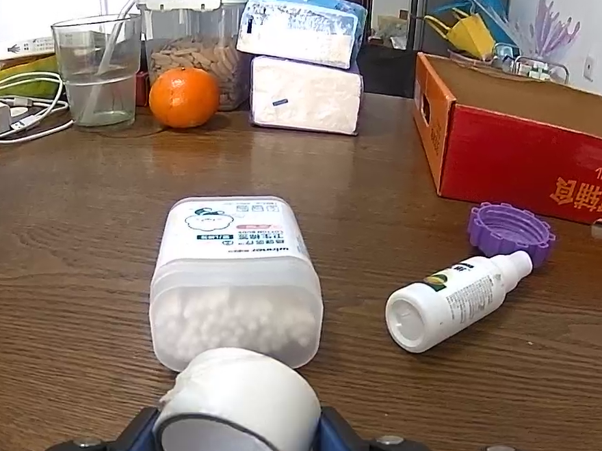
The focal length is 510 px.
If a function returns true when its first argument is farther from the camera, does `check(the orange located at (183, 98), the white tape roll)` return true?

yes

In pixel coordinates with the origin at the top-left and y increasing downward, which has the larger y value: the orange located at (183, 98) or the white tape roll?

the white tape roll

Starting from the centre of the picture, which direction leads away from the cardboard box located at (556, 151), left or right?

left

